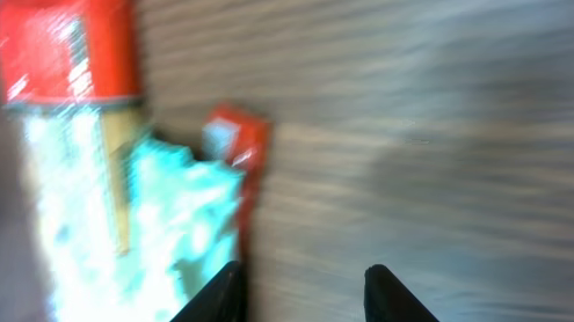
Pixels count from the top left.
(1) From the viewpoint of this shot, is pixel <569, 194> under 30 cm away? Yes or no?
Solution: Yes.
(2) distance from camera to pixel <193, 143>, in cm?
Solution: Somewhere near 20.4 cm.
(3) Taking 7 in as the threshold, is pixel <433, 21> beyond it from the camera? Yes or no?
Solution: No.
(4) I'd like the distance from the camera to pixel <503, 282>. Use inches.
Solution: I'd say 5.8 in.
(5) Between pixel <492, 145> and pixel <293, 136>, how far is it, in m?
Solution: Approximately 0.084 m.
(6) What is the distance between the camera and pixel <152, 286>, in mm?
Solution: The depth is 205 mm.
